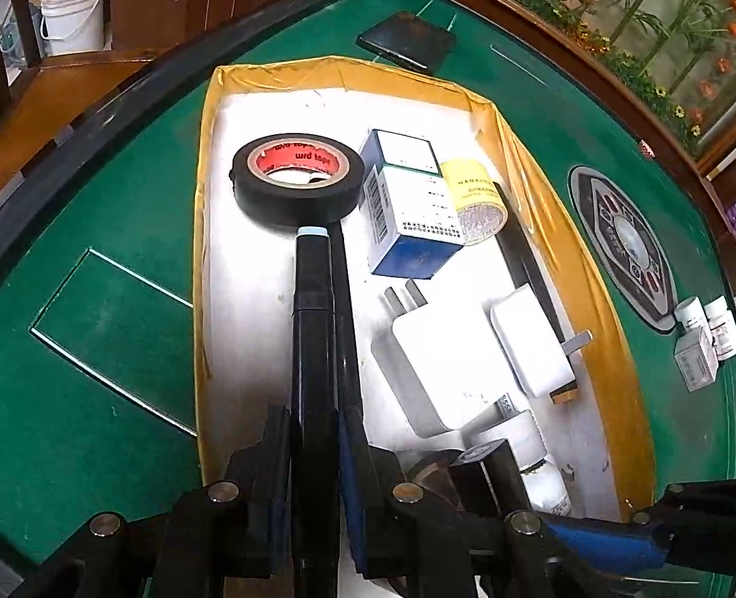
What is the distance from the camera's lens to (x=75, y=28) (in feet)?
3.143

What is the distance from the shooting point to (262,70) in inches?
7.17

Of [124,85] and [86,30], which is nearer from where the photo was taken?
[124,85]

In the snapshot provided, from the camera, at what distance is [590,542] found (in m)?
0.094

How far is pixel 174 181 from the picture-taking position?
0.546 ft

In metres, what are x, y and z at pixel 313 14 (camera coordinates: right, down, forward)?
(-0.042, -0.286, 0.310)

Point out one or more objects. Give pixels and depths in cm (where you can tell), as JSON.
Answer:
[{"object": "red core", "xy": [297, 178]}, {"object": "green felt table", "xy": [65, 386], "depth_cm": 10.9}]

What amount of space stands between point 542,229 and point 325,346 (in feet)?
0.516

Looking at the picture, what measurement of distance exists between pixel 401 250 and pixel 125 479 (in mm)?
142

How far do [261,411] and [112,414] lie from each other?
0.057m

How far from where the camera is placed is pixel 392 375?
15.5cm

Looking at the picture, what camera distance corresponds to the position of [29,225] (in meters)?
0.121

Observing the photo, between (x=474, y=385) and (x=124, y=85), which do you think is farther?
(x=124, y=85)

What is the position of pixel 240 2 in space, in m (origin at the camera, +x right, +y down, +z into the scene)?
(-0.417, -1.113, 1.066)

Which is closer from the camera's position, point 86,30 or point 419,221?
point 419,221

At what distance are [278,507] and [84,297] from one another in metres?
0.120

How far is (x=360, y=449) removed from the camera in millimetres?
96

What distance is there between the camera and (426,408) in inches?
5.59
